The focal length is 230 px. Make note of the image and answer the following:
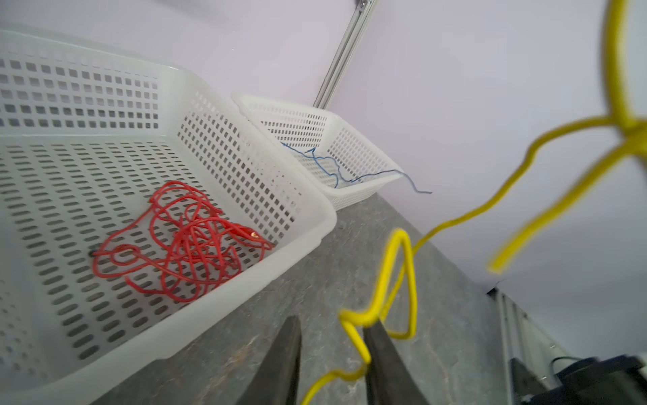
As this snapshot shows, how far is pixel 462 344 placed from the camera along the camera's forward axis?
14.94 inches

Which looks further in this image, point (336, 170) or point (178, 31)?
point (336, 170)

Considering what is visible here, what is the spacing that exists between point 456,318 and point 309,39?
68.8 centimetres

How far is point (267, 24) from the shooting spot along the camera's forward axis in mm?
500

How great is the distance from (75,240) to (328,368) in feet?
0.893

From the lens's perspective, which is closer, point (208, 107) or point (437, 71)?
point (208, 107)

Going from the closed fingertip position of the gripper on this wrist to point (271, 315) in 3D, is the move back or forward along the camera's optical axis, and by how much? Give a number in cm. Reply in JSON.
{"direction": "forward", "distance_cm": 16.2}

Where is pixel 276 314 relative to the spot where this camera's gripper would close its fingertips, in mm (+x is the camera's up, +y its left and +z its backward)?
(-72, 58, -165)

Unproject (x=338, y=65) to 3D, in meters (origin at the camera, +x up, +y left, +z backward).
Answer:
(0.391, -0.035, -0.713)

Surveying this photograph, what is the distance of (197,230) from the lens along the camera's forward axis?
0.271 meters

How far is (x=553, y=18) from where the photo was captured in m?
0.462

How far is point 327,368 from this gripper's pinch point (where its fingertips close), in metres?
0.191

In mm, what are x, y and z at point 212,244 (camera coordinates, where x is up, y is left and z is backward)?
(-49, 134, -264)

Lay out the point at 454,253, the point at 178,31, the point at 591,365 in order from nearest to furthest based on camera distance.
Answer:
the point at 591,365
the point at 178,31
the point at 454,253

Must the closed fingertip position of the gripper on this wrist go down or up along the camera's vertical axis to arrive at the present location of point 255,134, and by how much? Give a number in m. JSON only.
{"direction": "up", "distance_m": 0.135}

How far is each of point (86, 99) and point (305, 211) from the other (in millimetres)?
302

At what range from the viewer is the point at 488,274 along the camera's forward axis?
2.007 ft

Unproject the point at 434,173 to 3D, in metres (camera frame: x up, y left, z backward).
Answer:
(0.068, -0.300, -0.637)

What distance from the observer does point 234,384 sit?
0.197m

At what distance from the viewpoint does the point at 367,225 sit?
50.1 centimetres

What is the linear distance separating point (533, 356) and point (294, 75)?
0.828 m

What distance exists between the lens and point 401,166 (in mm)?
684

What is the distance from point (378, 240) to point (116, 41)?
0.547 metres

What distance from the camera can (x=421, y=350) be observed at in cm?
32.6

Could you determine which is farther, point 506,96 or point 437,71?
point 437,71

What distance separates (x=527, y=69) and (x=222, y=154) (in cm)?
64.8

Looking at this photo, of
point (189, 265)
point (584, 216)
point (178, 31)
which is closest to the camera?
point (189, 265)
